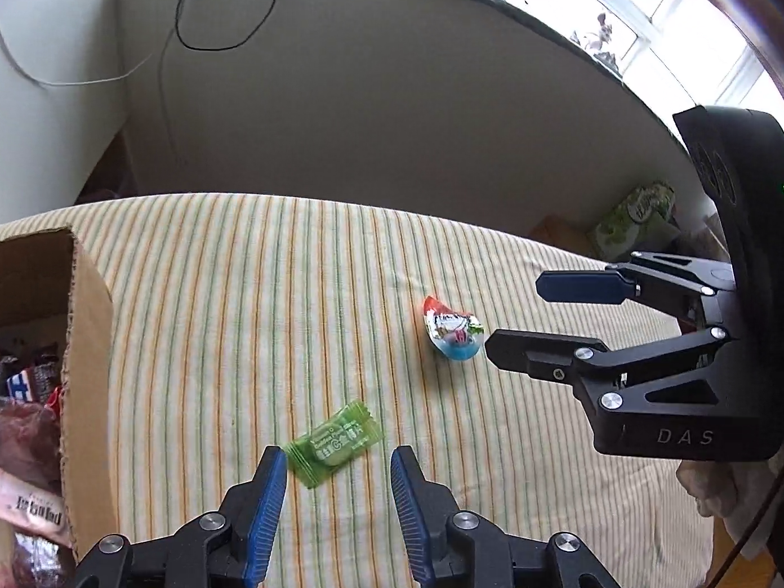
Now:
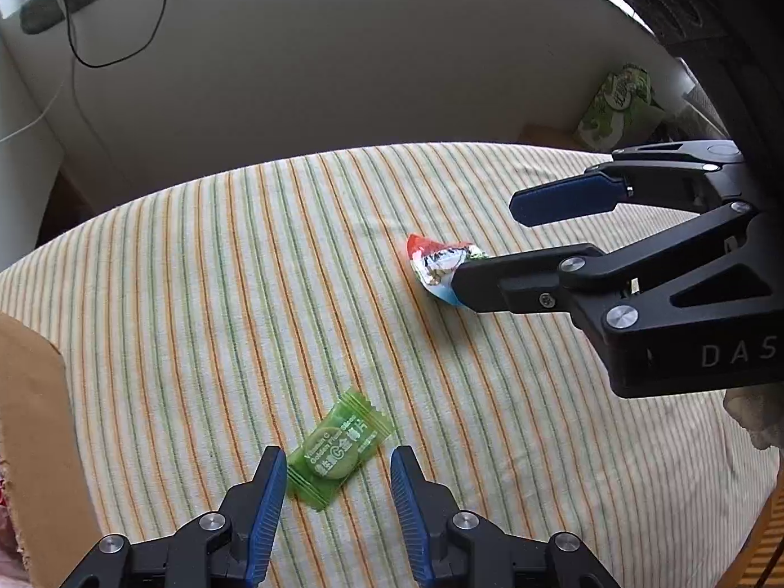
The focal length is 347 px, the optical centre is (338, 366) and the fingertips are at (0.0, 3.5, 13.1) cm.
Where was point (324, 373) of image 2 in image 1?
[339, 383]
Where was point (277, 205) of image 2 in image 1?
[330, 240]
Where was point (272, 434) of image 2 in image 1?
[288, 419]
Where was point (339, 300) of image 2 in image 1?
[362, 331]
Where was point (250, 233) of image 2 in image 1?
[304, 257]
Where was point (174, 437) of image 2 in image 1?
[203, 401]
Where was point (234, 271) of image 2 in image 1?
[285, 283]
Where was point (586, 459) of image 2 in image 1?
[524, 503]
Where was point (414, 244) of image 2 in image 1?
[429, 303]
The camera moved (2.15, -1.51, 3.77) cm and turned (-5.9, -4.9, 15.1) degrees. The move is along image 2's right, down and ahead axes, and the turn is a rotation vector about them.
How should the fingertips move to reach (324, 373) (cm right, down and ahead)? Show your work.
In image 1: (339, 383)
Lens distortion: small
Corrected for the turn = (339, 383) rotated by (5.9, 4.9, -15.1) degrees = (368, 343)
Parallax in x = 368 - 324 = 44 px
Pixels from centre = 368 - 338 = 30 px
Depth = (focal length · move right - pixels from centre · move ahead) / parallax = (347 · 2.15 - 30 · 3.77) / 44 = (746.05 - 113.1) / 44 = 632.95 / 44 = 14.4 cm
Right of the camera = (x - centre x) · depth / focal length = (324 - 338) · 14.4 / 347 = -0.6 cm
Down from the camera = (y - centre y) · depth / focal length = (373 - 366) · 14.4 / 347 = 0.3 cm
From the fingertips = (right, down, depth) - fingertips = (-0.6, 0.3, 14.4) - (0.0, 3.5, 13.1) = (-0.6, -3.2, 1.3) cm
If I closed now, would that point be between the fingertips? no
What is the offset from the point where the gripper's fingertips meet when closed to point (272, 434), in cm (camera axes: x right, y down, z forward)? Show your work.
In image 1: (288, 419)
Lens distortion: small
Corrected for the turn = (288, 419) rotated by (5.9, 4.9, -15.1) degrees = (329, 390)
Parallax in x = 329 - 272 = 57 px
Pixels from centre = 329 - 338 = -9 px
Depth = (focal length · move right - pixels from centre · move ahead) / parallax = (347 · 2.15 - (-9) · 3.77) / 57 = (746.05 - (-33.93)) / 57 = 779.98 / 57 = 13.7 cm
Right of the camera = (x - centre x) · depth / focal length = (272 - 338) · 13.7 / 347 = -2.6 cm
Down from the camera = (y - centre y) · depth / focal length = (434 - 366) · 13.7 / 347 = 2.7 cm
From the fingertips = (right, down, depth) - fingertips = (-2.6, 2.7, 13.7) - (0.0, 3.5, 13.1) = (-2.6, -0.8, 0.6) cm
If I closed now, would that point be between the fingertips? maybe
